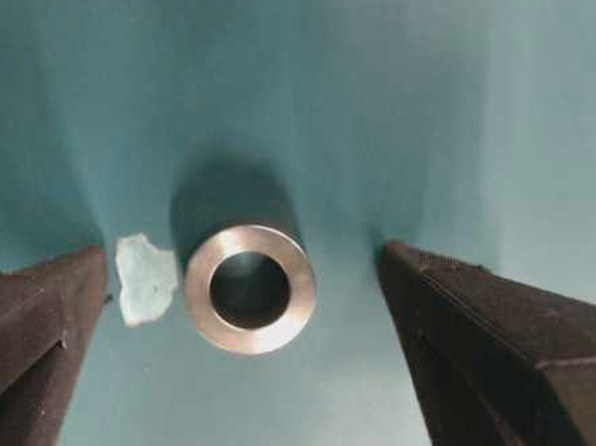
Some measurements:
(1) how far away is the washer at (251, 289) from pixel (144, 171)
Use a full sentence.
Solution: The direct distance between pixel (144, 171) and the washer at (251, 289) works out to 3 cm.
(2) Between pixel (185, 12) and pixel (412, 445), which is further from where the shot was taken? Use a full sentence.
Solution: Seen from the camera, of pixel (412, 445) and pixel (185, 12) the further one is pixel (412, 445).
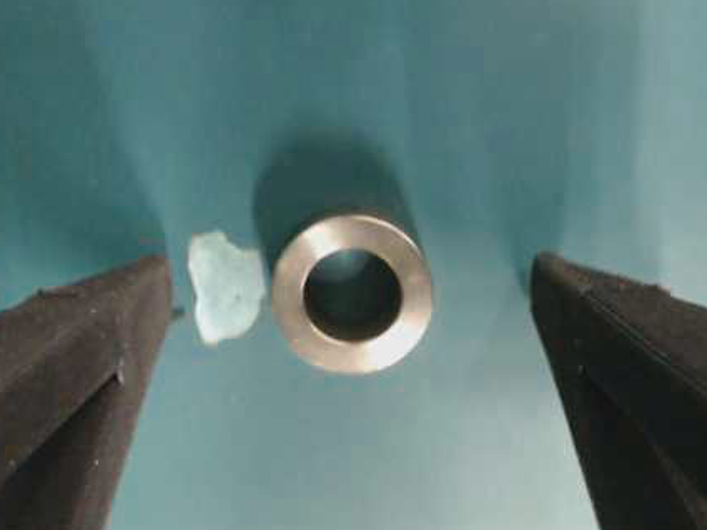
(3) how far away is the washer at (351, 293) from the tape scrap at (218, 284)
Use a full sentence.
Solution: The direct distance between the tape scrap at (218, 284) and the washer at (351, 293) works out to 2 cm.
